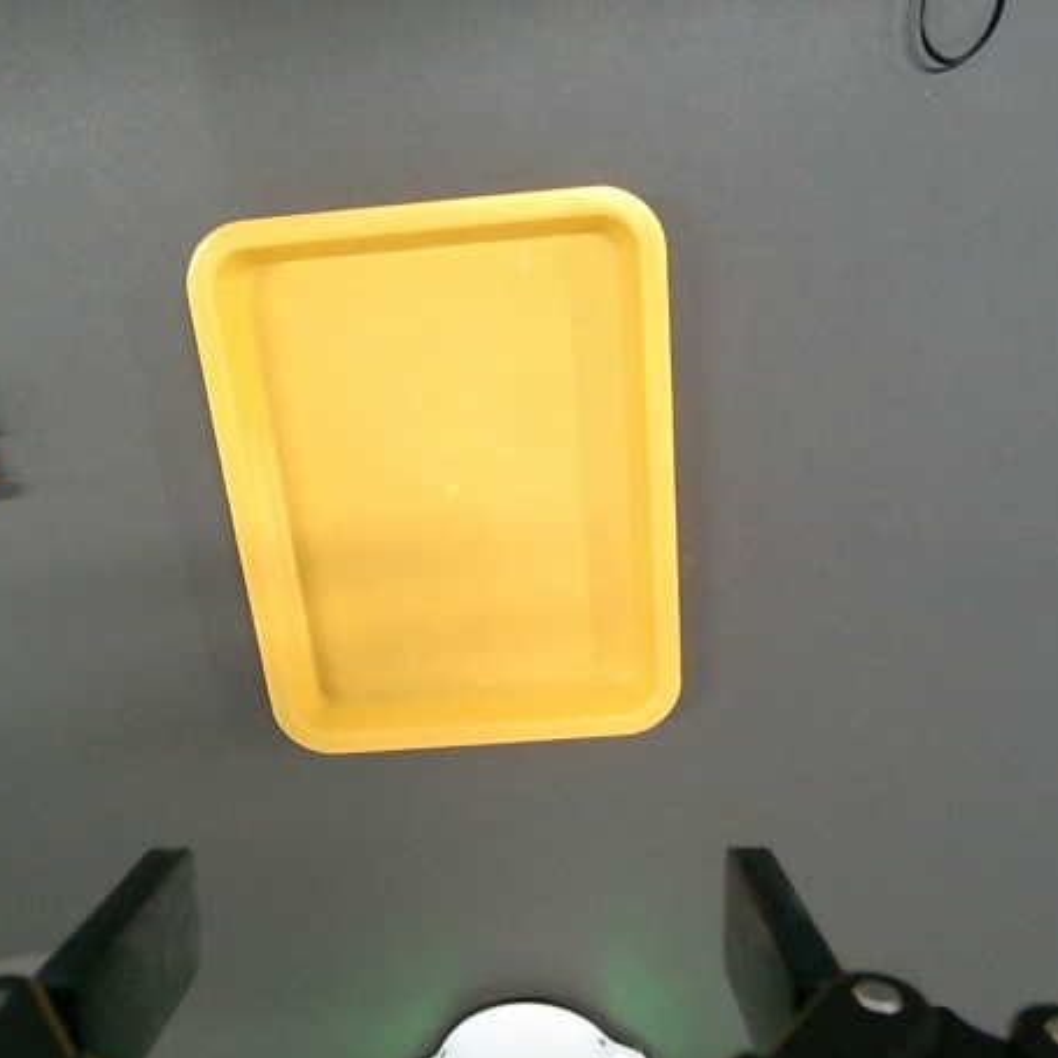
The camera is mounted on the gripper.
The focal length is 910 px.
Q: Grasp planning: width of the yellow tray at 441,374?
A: 0.263 metres
